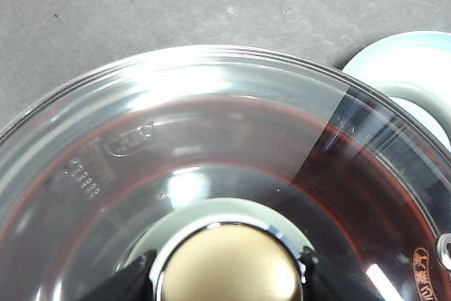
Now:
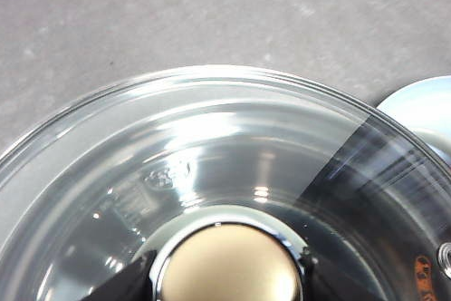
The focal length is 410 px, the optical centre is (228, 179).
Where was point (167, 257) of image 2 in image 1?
moved
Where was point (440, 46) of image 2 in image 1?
[407, 1]
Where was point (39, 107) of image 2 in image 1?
out of view
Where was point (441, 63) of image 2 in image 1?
[408, 19]
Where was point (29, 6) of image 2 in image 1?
out of view
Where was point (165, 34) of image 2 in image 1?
out of view
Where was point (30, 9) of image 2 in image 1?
out of view
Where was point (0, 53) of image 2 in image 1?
out of view
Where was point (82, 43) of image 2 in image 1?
out of view
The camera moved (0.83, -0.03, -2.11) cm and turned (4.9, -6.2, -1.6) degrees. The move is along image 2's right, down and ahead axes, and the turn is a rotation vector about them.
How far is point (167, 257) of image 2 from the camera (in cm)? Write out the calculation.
Same point in image 1: it moved, so can't triangulate
Estimated depth ≈ 10.9 cm
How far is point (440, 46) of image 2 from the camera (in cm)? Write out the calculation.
Same point in image 1: (407, 1)
Lens distortion: small
Without the rotation = (407, 1) rotated by (-4.9, 6.2, 1.6) degrees = (460, 39)
Parallax in x = 460 - 440 = 20 px
Pixels from centre = 460 - 228 = 232 px
Depth = (focal length · move right - pixels from centre · move ahead) / parallax = (410 · 0.83 - 232 · (-2.11)) / 20 = (340.3 - (-489.52)) / 20 = 829.82 / 20 = 41.5 cm
